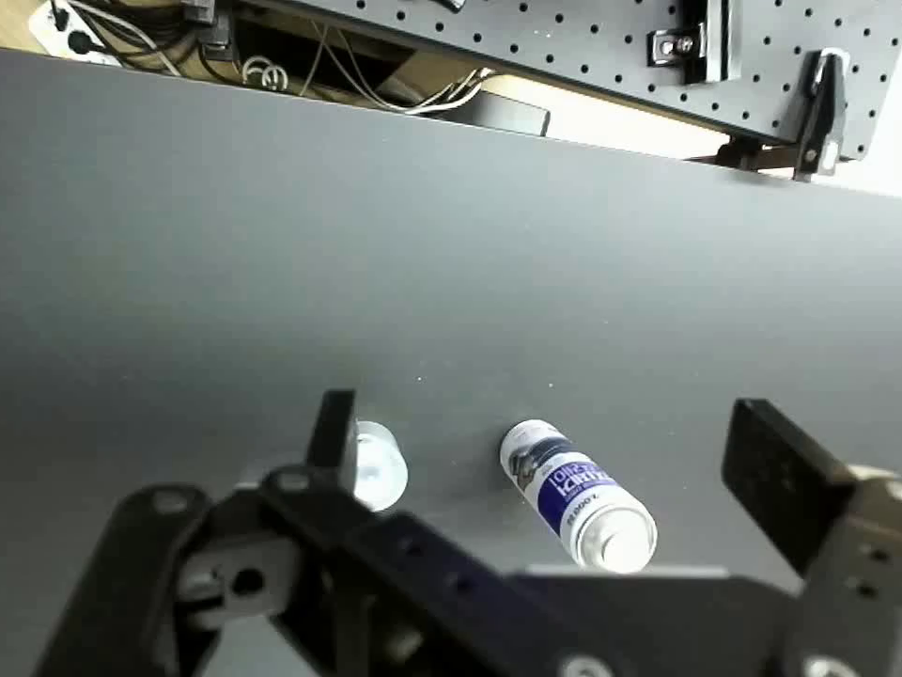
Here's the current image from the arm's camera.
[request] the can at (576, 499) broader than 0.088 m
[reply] no
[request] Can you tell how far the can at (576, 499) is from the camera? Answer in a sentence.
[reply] It's 0.489 m away.
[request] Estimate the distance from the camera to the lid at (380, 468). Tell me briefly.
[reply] About 0.540 m.
